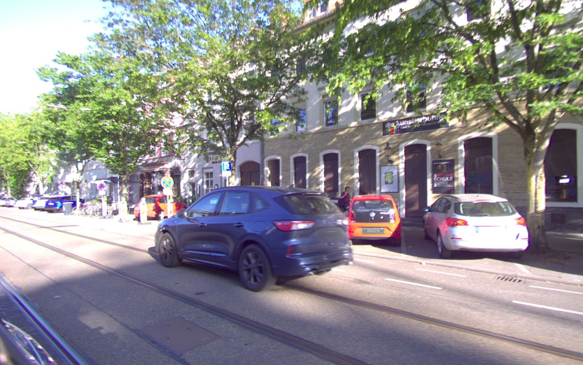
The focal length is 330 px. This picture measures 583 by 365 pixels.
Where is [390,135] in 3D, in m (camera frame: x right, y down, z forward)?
(4.65, -2.10, 15.29)

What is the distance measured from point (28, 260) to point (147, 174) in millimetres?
24657

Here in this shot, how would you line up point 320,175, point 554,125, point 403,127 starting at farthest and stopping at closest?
point 320,175 > point 403,127 > point 554,125

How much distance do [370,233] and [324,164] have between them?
13.5 metres

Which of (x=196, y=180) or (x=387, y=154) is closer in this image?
(x=387, y=154)

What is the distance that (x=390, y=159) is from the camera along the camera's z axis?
1526 centimetres

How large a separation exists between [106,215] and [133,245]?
1450cm

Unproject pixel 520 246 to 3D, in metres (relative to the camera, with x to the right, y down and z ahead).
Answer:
(4.90, 1.33, 6.94)

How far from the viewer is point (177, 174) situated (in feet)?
92.6

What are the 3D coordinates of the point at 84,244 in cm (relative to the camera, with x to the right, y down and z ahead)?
(-683, 199, 1094)

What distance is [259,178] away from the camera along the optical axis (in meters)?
21.8

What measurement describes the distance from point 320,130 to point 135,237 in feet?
34.4

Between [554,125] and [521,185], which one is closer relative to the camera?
[554,125]

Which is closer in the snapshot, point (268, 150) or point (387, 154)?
point (387, 154)

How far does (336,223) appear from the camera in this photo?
14.2 ft

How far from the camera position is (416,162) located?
14.7 meters

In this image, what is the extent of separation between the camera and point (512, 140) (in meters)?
12.1

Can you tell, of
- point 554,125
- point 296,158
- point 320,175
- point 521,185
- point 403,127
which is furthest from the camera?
point 296,158

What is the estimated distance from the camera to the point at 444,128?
13.7 metres

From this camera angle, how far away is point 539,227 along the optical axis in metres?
7.69

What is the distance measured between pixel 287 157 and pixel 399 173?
23.3ft

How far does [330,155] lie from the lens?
58.0ft

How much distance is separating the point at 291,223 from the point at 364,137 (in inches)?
493
